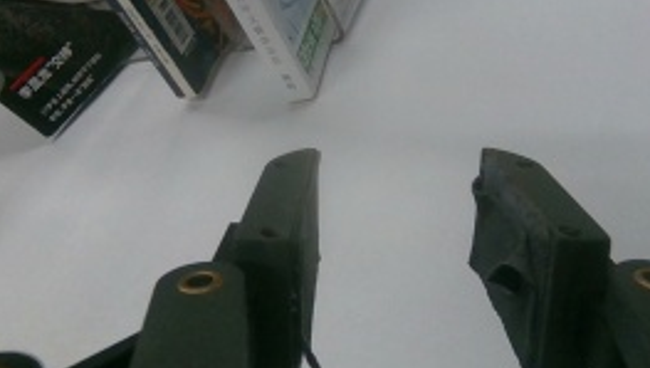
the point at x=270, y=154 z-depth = 27.9 centimetres
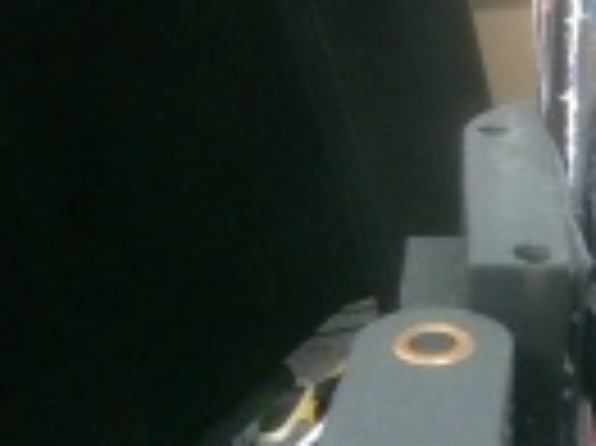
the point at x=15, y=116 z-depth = 133.6 centimetres
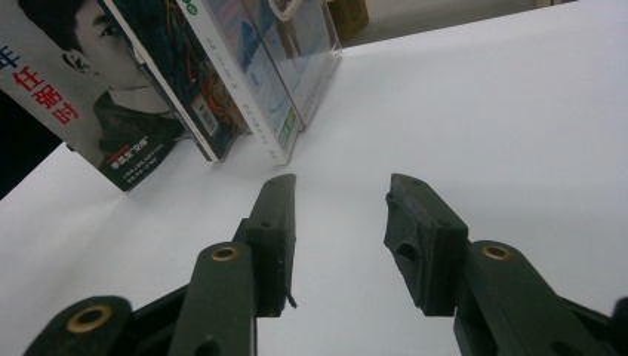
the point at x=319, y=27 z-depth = 35.5 centimetres
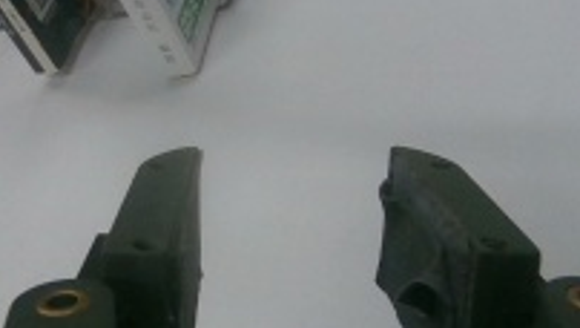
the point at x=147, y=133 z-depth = 27.1 centimetres
